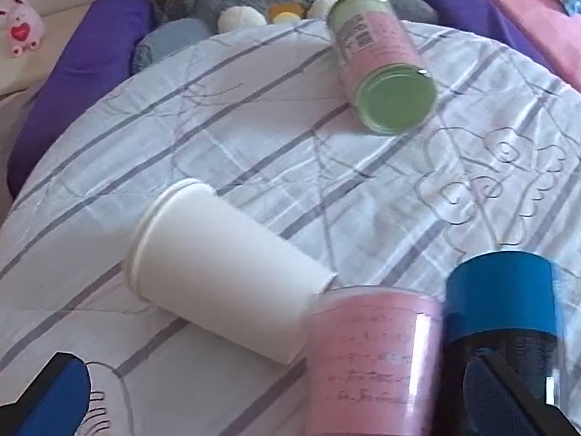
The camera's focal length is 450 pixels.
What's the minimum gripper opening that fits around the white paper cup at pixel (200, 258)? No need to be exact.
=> The white paper cup at pixel (200, 258): about 6 cm.
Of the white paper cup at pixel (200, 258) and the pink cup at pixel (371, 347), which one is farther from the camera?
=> Looks like the white paper cup.
